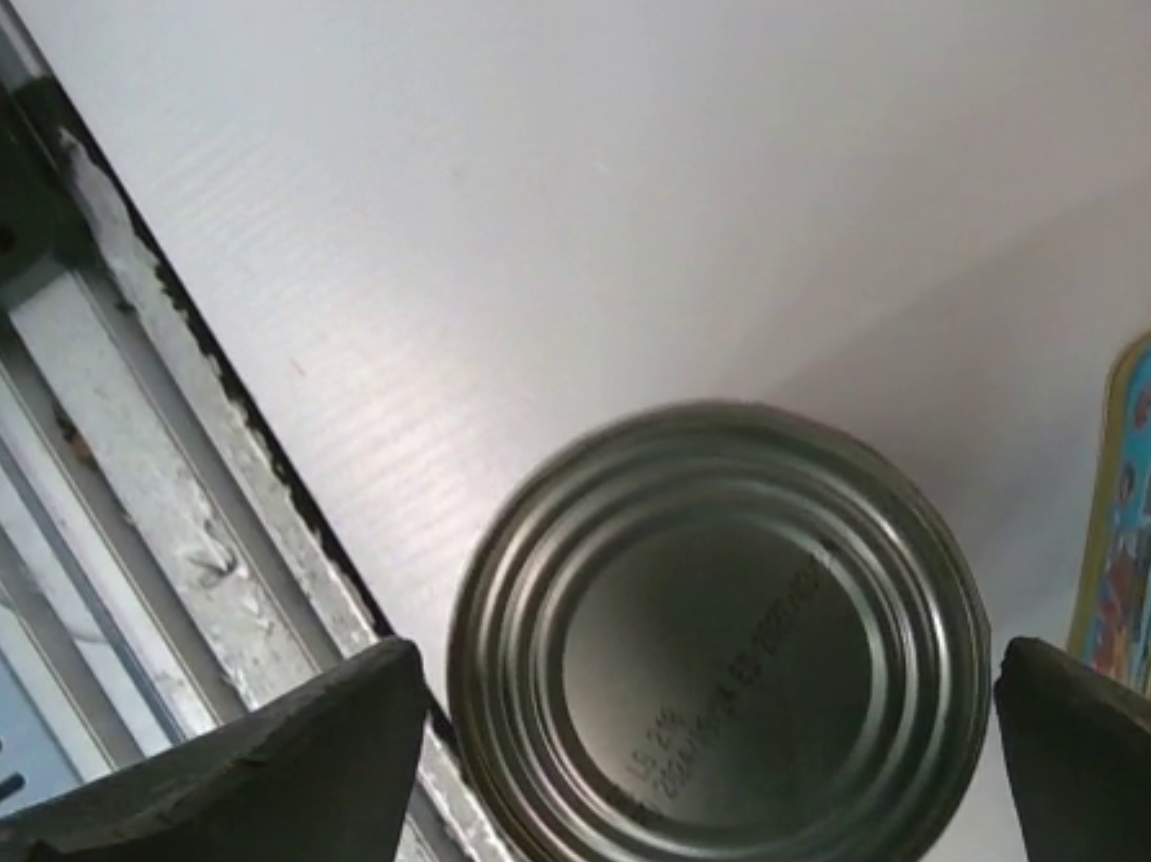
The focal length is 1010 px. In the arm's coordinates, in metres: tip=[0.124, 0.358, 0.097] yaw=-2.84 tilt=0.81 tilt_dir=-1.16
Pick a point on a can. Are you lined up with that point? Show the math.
Can: pixel (721, 667)
Where the gripper would land if lowered vertically: (707, 663)
Offset right in the picture ≈ 0.003 m
Offset up in the picture ≈ 0.002 m
Picture right, in the arm's axes = (cos(yaw), sin(yaw)) = (cos(-2.84), sin(-2.84)) = (-0.955, -0.297)
Picture up, in the arm's axes = (-sin(yaw), cos(yaw)) = (0.297, -0.955)
Move = offset right × picture right + offset up × picture up = 0.003 × (-0.955, -0.297) + 0.002 × (0.297, -0.955) = (-0.002, -0.003) m
Target = tip + move = (0.124, 0.358) + (-0.002, -0.003) = (0.122, 0.355) m
Length of the move = √((-0.002)² + (-0.003)²) = 0.004 m
Lined up (within 0.02 m)? 0.004 < 0.02, so yes
